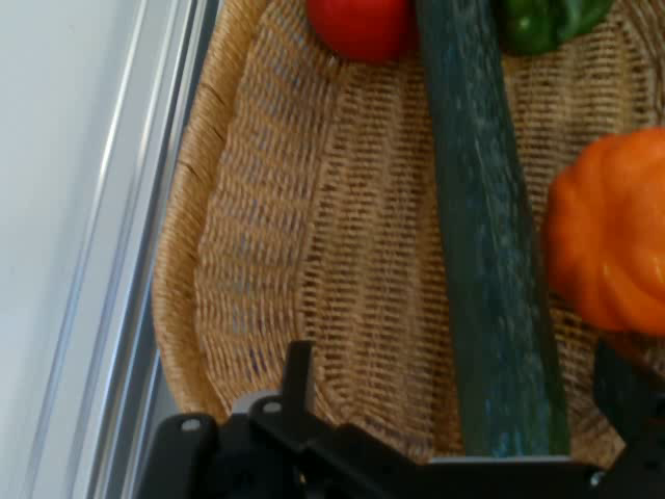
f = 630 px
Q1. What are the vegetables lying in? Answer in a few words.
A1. A woven wicker basket

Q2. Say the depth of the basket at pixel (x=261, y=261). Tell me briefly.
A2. Close to 0.340 m.

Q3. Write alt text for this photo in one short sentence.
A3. A black gripper over a wicker basket holding a long dark green cucumber and red, green and orange produce.

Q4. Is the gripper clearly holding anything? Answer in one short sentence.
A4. No, its jaws are open and it isn't clearly holding anything.

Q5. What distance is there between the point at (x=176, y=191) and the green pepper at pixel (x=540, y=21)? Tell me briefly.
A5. 0.197 m or so.

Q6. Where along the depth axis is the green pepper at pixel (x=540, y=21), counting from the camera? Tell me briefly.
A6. 0.310 m from the camera.

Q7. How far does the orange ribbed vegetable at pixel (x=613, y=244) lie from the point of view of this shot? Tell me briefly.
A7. It's about 0.243 m away.

